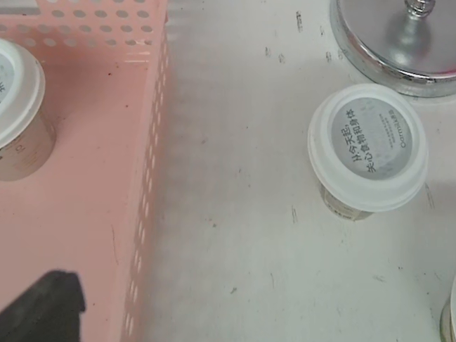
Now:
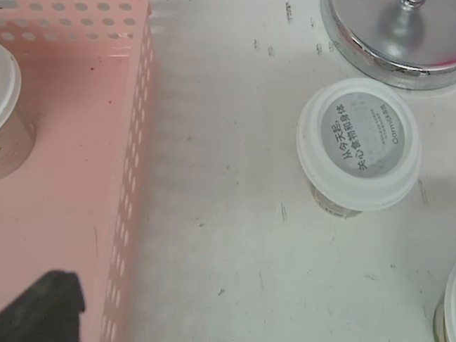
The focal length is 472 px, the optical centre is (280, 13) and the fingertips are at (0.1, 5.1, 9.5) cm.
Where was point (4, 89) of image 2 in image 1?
[29, 91]
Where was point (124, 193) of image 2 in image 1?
[142, 194]
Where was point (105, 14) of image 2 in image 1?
[124, 21]
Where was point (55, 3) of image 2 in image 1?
[76, 10]
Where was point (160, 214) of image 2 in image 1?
[175, 214]
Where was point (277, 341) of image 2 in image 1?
[287, 339]
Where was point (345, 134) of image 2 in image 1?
[354, 138]
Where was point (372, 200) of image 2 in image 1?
[381, 201]
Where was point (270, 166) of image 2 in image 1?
[281, 170]
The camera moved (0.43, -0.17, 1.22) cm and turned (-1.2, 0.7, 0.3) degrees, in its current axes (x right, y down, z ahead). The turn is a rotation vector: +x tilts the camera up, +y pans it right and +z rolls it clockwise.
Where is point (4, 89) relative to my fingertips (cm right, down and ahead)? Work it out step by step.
In image 1: (29, 91)
Lens distortion: small
With the camera's turn undone = (29, 91) rotated by (1.2, -0.7, -0.3) degrees = (23, 83)
Parallax in x = 23 - 4 = 19 px
Pixels from centre = 23 - 280 = -257 px
Depth = (focal length × move right - pixels from centre × move ahead) / parallax = (472 × 0.43 - (-257) × 1.22) / 19 = (202.96 - (-313.54)) / 19 = 516.5 / 19 = 27.2 cm
Right of the camera ≈ -16.0 cm
Down from the camera ≈ 4.1 cm
From the fingertips = (right, down, depth) - fingertips = (-16.0, 4.1, 27.2) - (0.1, 5.1, 9.5) = (-16.1, -1.0, 17.7) cm
Would the fingertips close on that exact spot? no
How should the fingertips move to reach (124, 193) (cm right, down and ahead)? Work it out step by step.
In image 1: (142, 194)
Lens distortion: small
With the camera's turn undone = (142, 194) rotated by (1.2, -0.7, -0.3) degrees = (138, 184)
Parallax in x = 138 - 124 = 14 px
Pixels from centre = 138 - 280 = -142 px
Depth = (focal length × move right - pixels from centre × move ahead) / parallax = (472 × 0.43 - (-142) × 1.22) / 14 = (202.96 - (-173.24)) / 14 = 376.2 / 14 = 26.9 cm
Right of the camera ≈ -8.9 cm
Down from the camera ≈ 9.7 cm
From the fingertips = (right, down, depth) - fingertips = (-8.9, 9.7, 26.9) - (0.1, 5.1, 9.5) = (-9.0, 4.6, 17.4) cm
Would the fingertips close on that exact spot? no
